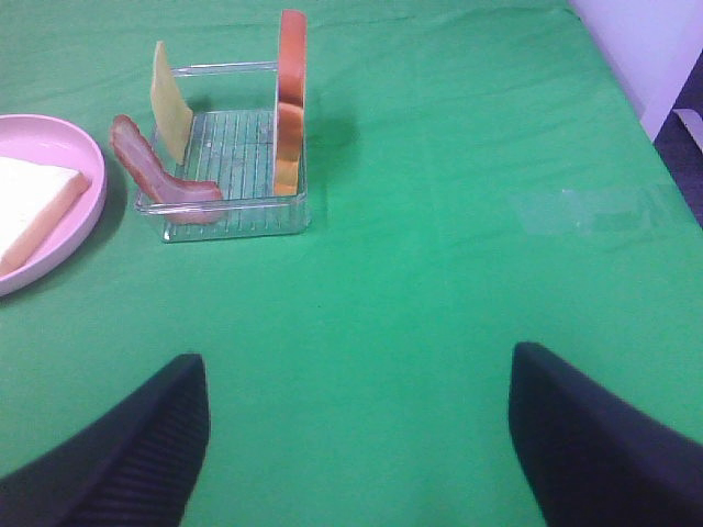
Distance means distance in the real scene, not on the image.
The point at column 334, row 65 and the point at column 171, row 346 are 0.361m apart.
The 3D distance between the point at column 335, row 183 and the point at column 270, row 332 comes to 0.158m.
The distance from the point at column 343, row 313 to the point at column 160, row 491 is 0.318m.
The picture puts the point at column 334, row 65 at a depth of 0.608m.
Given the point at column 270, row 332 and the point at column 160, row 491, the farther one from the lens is the point at column 270, row 332.
